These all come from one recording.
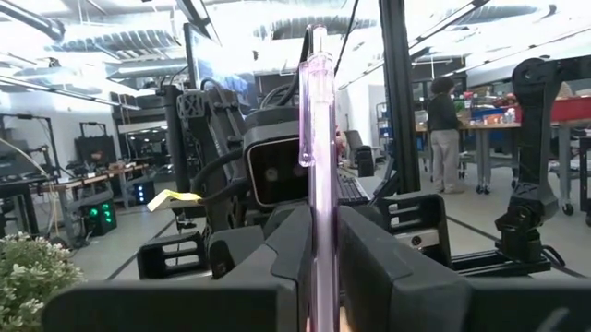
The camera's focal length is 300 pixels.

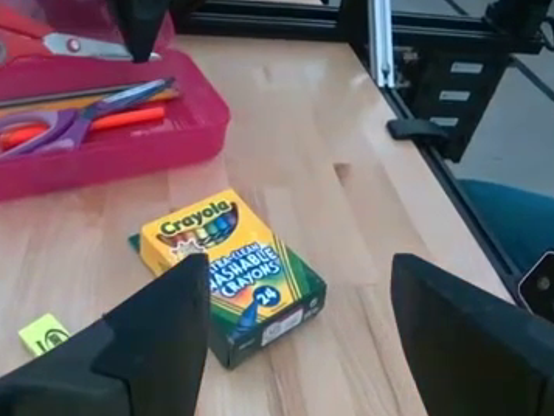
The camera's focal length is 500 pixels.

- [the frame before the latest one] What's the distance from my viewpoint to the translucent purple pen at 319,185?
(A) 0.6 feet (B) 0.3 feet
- (B)
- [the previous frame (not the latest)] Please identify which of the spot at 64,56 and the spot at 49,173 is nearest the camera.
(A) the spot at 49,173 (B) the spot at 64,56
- (A)
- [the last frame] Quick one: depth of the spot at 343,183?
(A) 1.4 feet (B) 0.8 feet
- (A)
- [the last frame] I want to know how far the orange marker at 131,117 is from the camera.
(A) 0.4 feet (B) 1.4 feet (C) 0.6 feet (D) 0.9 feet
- (B)
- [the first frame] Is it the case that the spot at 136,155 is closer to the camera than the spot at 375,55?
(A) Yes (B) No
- (B)
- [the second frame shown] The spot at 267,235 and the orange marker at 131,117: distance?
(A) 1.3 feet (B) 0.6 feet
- (B)
